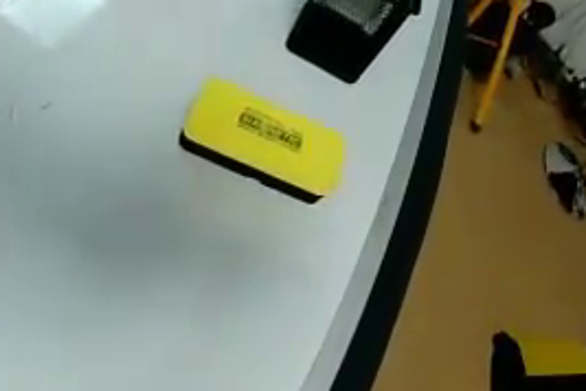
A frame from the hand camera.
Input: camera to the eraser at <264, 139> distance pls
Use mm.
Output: 306 mm
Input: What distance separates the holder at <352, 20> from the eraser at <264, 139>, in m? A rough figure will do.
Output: 0.13 m
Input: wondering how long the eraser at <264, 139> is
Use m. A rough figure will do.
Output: 0.11 m
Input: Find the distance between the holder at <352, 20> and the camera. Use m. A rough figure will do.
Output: 0.35 m
